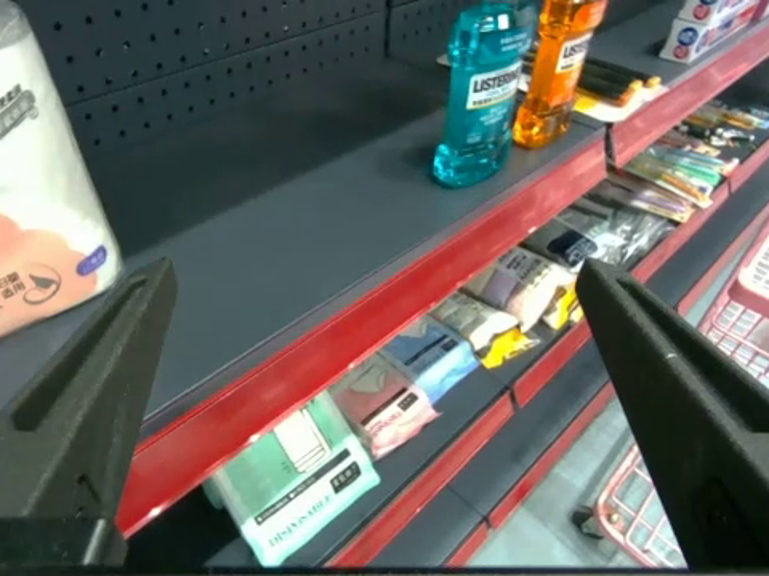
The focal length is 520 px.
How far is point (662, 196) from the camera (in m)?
1.15
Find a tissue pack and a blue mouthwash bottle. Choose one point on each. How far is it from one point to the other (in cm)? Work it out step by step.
Tissue pack: at (300, 474), depth ~ 64.8 cm
Blue mouthwash bottle: at (489, 45), depth ~ 36.7 cm
Difference across the image ~ 42.8 cm
Depth difference = 64.8 - 36.7 = 28.1 cm
Straight-line distance = sqrt(difference across the image**2 + depth difference**2) = sqrt(42.8**2 + 28.1**2) = 51.2 cm
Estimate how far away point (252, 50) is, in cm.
55.9
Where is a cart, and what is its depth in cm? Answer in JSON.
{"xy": [766, 327], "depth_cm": 68.9}
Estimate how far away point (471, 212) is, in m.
0.42
